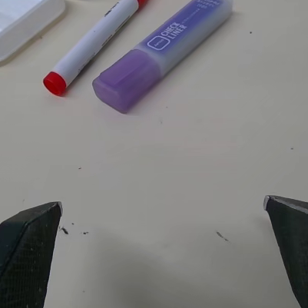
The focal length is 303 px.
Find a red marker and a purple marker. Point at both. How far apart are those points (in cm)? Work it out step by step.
Red marker: at (91, 49), depth ≈ 19.9 cm
Purple marker: at (161, 49), depth ≈ 18.2 cm
Difference across the image ≈ 4.6 cm
Depth difference = 19.9 - 18.2 = 1.7 cm
Distance = sqrt(difference across the image^2 + depth difference^2) = sqrt(4.6^2 + 1.7^2) = 4.9 cm
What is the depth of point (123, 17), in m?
0.214
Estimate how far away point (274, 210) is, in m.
0.097
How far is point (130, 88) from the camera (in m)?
0.174
